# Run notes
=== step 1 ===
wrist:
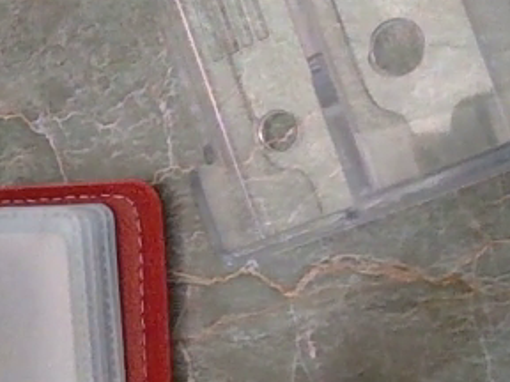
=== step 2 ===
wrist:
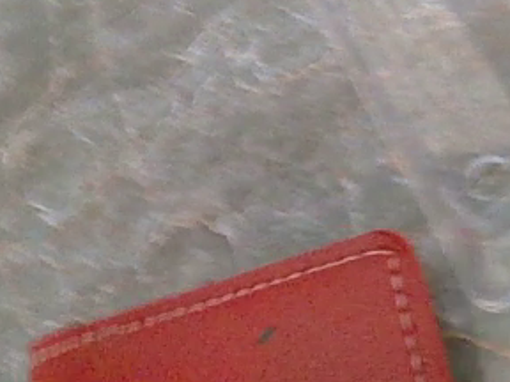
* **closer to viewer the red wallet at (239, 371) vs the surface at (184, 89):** red wallet at (239, 371)
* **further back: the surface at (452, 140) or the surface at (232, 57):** surface at (232, 57)
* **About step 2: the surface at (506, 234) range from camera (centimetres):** 9.8
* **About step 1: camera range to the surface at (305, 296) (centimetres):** 11.9
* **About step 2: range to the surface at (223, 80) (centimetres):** 13.5
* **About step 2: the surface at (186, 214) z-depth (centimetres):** 12.8
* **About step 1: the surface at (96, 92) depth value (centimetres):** 13.2
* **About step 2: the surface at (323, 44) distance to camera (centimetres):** 12.6
